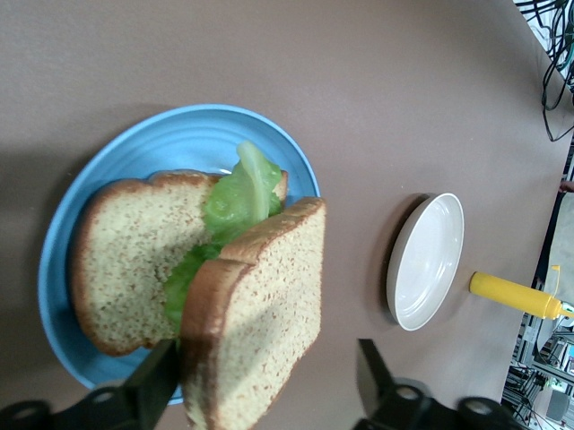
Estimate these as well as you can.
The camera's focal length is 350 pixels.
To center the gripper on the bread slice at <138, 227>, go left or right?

Going by the photo, left.

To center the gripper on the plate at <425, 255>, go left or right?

Going by the photo, right.

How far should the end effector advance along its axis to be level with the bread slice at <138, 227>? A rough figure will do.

Close to 32 millimeters.

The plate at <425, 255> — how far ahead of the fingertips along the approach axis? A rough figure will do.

348 millimeters forward.

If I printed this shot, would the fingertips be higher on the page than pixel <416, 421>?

Yes.

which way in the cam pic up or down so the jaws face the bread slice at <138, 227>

Go up.

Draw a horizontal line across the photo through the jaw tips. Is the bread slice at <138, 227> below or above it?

The bread slice at <138, 227> appears above the jaw tips in the photo.

